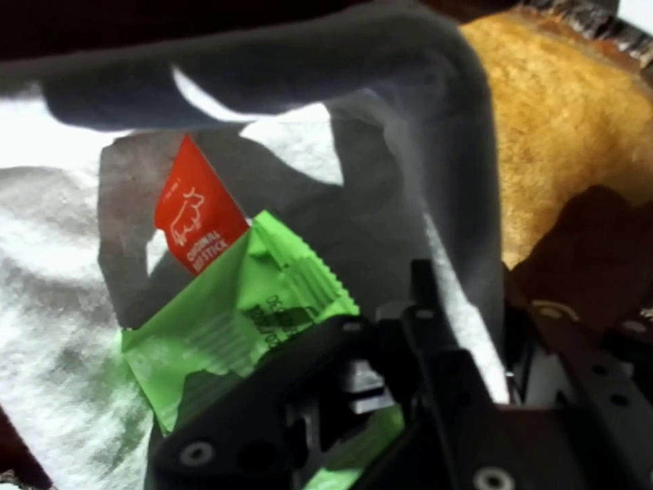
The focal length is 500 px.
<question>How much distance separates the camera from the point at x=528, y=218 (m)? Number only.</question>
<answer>0.206</answer>
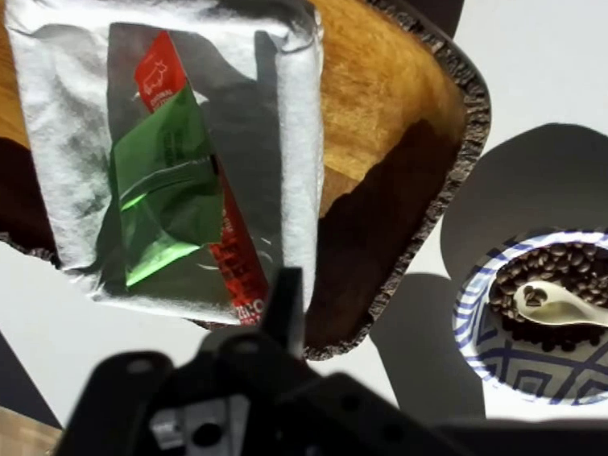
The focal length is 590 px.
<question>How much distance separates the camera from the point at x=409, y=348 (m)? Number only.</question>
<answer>0.469</answer>
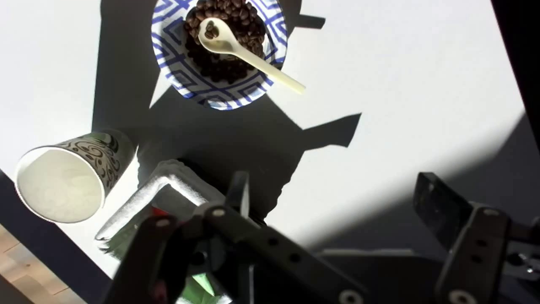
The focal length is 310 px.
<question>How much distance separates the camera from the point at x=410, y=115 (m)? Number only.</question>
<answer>0.416</answer>
